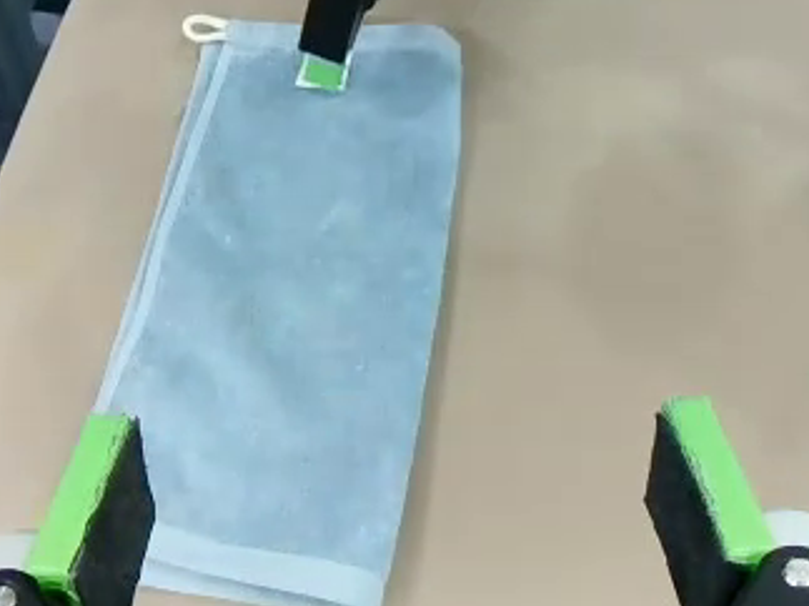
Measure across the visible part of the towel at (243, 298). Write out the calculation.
True span: about 16.7 cm
Edge pixels: (136, 281), (433, 330)
Span in the image = sqrt((433 - 136)^2 + (330 - 281)^2) = 301 px
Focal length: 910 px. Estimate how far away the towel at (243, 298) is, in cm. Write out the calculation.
Distance = focal length * true span / span in the image = 910 * 16.7 / 301 = 50.5 cm
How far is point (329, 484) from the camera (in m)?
0.435
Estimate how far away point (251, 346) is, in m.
0.474
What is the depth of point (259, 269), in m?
0.502
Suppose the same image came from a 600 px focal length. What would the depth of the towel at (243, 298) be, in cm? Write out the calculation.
Distance = focal length * true span / span in the image = 600 * 16.7 / 301 = 33.3 cm
